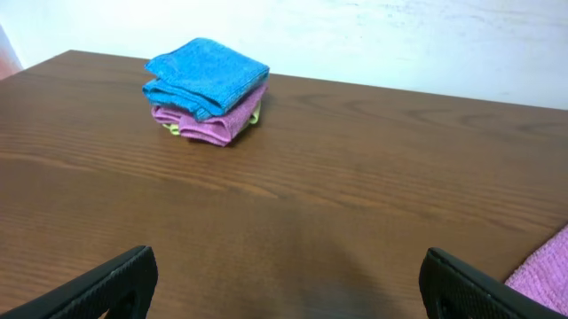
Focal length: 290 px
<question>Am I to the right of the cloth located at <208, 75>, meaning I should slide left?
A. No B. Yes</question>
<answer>B</answer>
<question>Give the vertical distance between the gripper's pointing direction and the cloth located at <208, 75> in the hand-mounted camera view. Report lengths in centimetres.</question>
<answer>up: 0.6 cm</answer>
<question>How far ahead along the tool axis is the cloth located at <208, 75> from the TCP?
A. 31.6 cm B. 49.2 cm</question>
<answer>A</answer>
